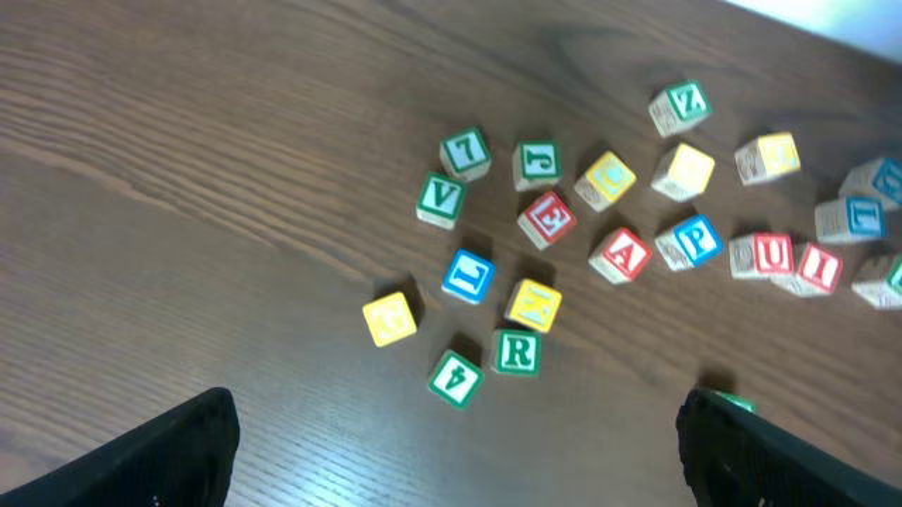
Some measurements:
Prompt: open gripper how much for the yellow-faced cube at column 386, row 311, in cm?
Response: 3 cm or so.

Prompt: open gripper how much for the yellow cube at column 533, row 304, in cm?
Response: 3 cm or so.

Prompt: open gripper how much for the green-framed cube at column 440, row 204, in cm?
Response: 3 cm or so.

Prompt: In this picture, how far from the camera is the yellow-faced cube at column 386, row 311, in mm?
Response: It's about 321 mm away.

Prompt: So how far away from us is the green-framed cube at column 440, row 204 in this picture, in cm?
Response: Somewhere near 34 cm.

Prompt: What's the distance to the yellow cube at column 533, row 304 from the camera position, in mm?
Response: Looks like 327 mm.

